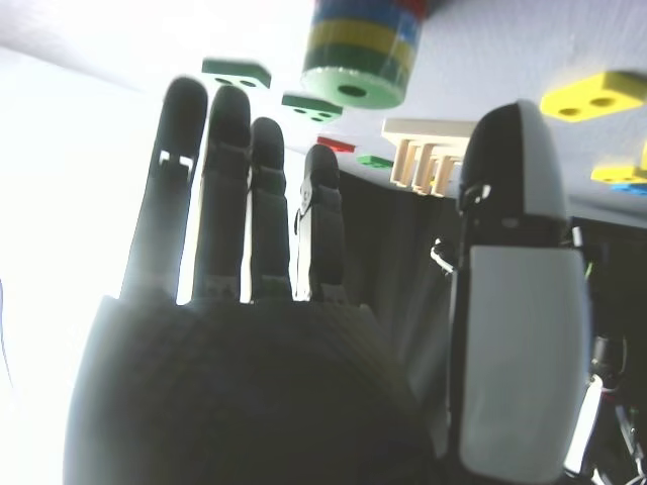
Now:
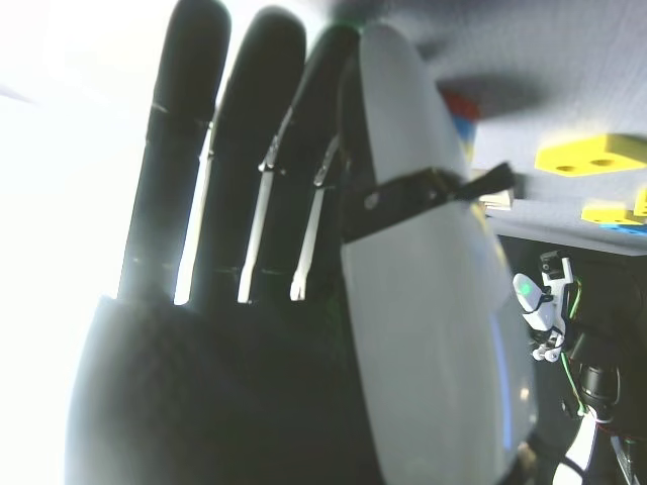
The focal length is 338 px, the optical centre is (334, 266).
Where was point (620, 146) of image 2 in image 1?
[617, 82]
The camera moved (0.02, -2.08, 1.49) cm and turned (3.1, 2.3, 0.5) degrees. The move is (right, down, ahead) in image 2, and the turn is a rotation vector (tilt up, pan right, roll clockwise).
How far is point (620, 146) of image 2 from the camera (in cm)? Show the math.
Same point in image 1: (617, 82)
Lens distortion: too large to triangulate
Depth by eye ≈ 11.5 cm
